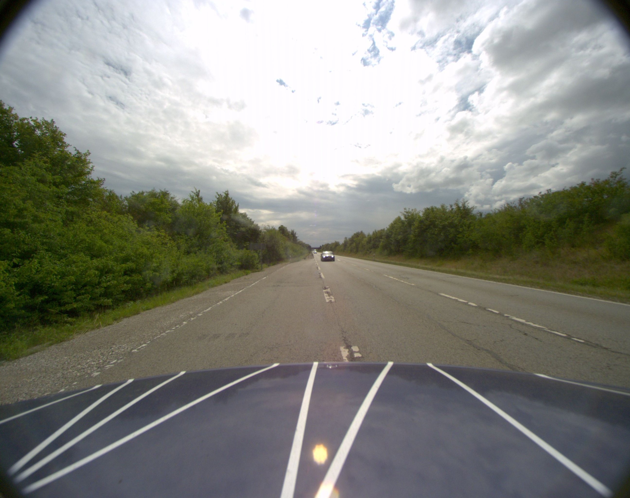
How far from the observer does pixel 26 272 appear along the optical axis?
5500 mm

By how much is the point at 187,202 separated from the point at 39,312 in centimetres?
1409

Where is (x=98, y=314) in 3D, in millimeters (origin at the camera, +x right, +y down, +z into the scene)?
(-6636, 1913, 6748)

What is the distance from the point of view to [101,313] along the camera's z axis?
684 centimetres

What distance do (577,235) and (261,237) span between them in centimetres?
2859

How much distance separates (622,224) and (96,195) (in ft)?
84.8

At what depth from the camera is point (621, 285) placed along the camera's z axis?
8.24 m

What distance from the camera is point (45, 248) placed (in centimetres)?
599

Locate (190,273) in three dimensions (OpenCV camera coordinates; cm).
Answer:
(-658, 118, 1159)

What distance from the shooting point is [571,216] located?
13.0 m

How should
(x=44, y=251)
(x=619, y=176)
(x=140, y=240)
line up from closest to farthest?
1. (x=44, y=251)
2. (x=140, y=240)
3. (x=619, y=176)

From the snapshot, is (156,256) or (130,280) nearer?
(130,280)

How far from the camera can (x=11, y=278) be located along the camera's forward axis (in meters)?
5.29

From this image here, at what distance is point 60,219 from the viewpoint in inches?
321

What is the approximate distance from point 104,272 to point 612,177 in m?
23.8

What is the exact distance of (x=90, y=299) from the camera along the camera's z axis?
20.7ft

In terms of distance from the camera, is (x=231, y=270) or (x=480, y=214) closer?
(x=231, y=270)

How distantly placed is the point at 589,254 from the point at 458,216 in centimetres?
1048

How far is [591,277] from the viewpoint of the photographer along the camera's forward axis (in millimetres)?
9519

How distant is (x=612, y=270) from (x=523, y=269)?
3.46 metres

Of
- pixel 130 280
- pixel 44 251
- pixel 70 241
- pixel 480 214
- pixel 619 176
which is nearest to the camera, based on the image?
pixel 44 251

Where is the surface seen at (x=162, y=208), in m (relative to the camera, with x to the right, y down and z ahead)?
(-10.13, -2.82, 14.62)

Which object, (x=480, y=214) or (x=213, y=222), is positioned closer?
(x=213, y=222)
